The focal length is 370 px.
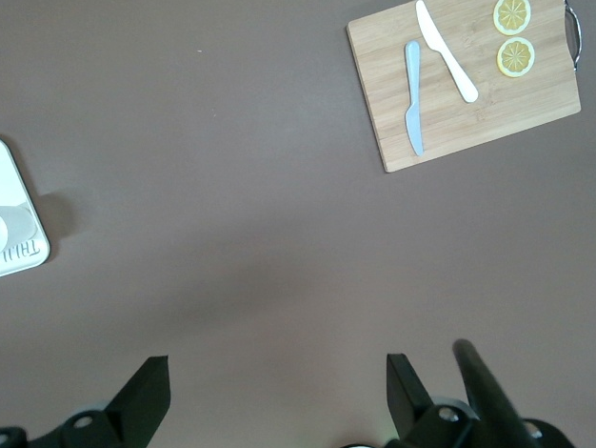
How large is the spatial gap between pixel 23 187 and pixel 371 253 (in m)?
0.583

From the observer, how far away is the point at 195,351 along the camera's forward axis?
657 millimetres

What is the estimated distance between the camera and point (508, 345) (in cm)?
66.7

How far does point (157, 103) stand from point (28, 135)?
0.215 metres

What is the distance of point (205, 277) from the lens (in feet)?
2.080

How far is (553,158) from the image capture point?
0.611 metres

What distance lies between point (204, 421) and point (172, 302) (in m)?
0.239

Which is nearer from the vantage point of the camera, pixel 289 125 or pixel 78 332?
pixel 289 125

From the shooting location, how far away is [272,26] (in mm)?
568

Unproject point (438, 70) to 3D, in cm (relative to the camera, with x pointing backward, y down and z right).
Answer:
(-57.1, -24.0, 21.9)

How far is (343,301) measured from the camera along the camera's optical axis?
646mm

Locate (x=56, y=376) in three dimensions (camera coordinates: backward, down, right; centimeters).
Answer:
(-65.9, 27.3, -43.4)

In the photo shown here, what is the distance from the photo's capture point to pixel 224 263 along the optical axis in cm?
63.0

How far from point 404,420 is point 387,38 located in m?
0.571

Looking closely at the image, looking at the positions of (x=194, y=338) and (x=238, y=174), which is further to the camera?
(x=194, y=338)

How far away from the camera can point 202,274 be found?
633mm

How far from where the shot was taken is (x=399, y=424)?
128mm

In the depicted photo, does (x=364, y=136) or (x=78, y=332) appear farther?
(x=78, y=332)

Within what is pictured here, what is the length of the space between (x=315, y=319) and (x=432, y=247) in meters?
0.240

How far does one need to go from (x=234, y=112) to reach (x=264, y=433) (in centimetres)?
58.2

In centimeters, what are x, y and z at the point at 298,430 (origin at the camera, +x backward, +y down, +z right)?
(-68.8, 38.9, 0.1)
